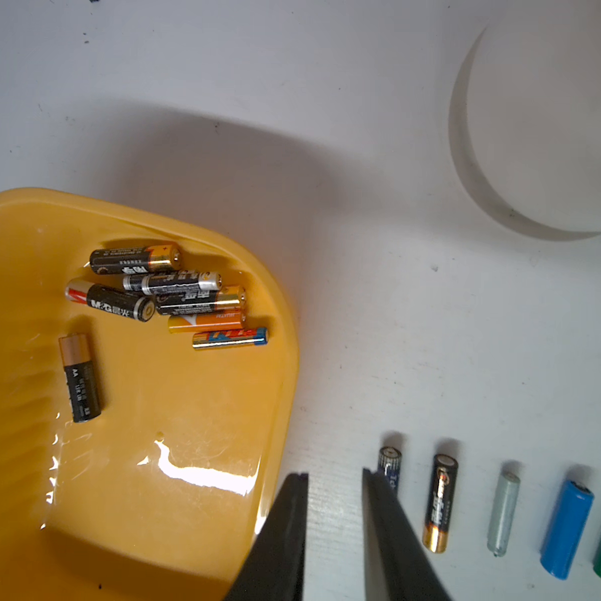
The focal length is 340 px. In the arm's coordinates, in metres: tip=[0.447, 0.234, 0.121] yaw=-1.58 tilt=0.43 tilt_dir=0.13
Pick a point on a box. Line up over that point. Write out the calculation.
Box: pixel (5, 469)
Where the gripper would land: (342, 381)
Gap right in the image ≈ -0.190 m
Gap up in the image ≈ -0.045 m
Image right, in the arm's axes = (cos(yaw), sin(yaw)) = (cos(-1.58), sin(-1.58)) = (-0.009, -1.000)
Image up, in the arm's axes = (-sin(yaw), cos(yaw)) = (1.000, -0.009)
Move = gap right * image right + gap up * image up = -0.190 * (-0.009, -1.000) + (-0.045) * (1.000, -0.009) = (-0.043, 0.190) m
Target = tip + move = (0.447, 0.234) + (-0.043, 0.190) = (0.404, 0.424) m
Distance to move = sqrt((-0.043)^2 + 0.190^2) = 0.195 m
Lined up before moving (within 0.02 m)? 0.195 >= 0.02, so no
